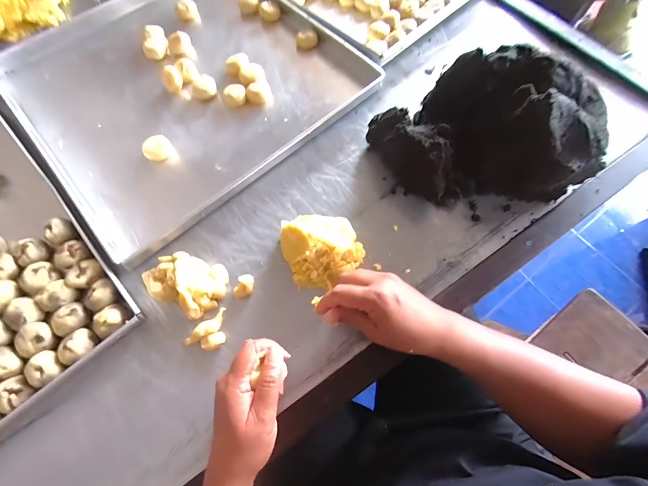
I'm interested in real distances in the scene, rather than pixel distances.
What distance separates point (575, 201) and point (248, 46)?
0.608m

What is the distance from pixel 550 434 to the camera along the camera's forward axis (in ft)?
1.149

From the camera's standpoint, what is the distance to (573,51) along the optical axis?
1.879ft

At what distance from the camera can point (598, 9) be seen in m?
1.172

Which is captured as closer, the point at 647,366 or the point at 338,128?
the point at 338,128

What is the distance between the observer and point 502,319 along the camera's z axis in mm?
1132

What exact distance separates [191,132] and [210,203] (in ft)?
0.483

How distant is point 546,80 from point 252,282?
0.459m

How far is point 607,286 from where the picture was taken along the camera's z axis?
117.4 centimetres

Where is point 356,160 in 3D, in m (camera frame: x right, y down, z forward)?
(0.051, -0.132, 0.497)

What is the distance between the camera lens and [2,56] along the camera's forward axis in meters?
0.566

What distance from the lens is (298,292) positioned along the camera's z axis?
0.425 metres

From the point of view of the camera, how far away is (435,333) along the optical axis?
336mm

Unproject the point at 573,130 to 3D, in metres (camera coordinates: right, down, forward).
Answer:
(0.290, -0.131, 0.363)

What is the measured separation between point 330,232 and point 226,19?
530mm

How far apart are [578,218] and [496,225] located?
10.8 centimetres

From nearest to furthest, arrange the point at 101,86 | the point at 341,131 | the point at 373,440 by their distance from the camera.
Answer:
the point at 373,440 → the point at 341,131 → the point at 101,86

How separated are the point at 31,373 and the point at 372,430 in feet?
1.455

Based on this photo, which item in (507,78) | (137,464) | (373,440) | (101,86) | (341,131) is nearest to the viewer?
(137,464)

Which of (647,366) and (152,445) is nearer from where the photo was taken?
(152,445)

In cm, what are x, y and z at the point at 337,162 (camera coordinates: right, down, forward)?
(2.1, -12.8, 49.8)

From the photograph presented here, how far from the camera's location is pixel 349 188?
482mm
